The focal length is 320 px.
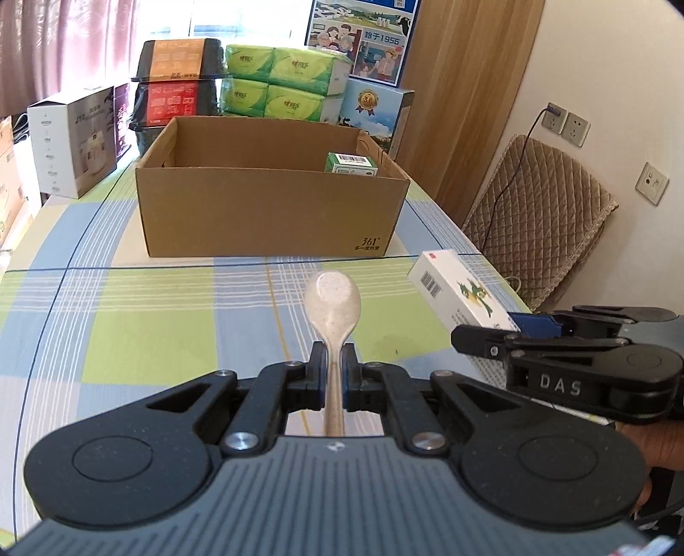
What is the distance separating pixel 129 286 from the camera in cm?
32.8

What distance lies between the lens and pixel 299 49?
49.4cm

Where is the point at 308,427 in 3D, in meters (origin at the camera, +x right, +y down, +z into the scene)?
(-0.025, 0.137, 0.258)

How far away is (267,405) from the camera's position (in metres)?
0.07

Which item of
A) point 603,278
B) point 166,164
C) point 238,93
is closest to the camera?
point 166,164

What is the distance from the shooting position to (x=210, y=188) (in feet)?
1.08

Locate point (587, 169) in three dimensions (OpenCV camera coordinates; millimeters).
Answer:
(721, -295, 671)

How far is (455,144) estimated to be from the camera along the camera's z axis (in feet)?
3.02

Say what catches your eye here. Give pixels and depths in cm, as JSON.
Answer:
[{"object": "carton", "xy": [269, 210], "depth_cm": 37.1}, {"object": "spoon", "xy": [331, 308], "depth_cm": 16.9}, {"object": "checked tablecloth", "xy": [128, 324], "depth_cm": 28.9}]

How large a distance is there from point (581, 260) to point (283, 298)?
81.5 centimetres

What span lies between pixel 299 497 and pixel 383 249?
0.43 m

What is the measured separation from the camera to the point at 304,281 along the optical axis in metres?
0.41

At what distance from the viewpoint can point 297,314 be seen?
0.36 m

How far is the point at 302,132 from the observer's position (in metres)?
0.51

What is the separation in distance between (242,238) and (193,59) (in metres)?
0.39

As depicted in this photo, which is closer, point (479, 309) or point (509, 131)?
point (479, 309)

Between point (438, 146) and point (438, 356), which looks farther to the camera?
point (438, 146)

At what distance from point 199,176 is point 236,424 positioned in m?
0.31
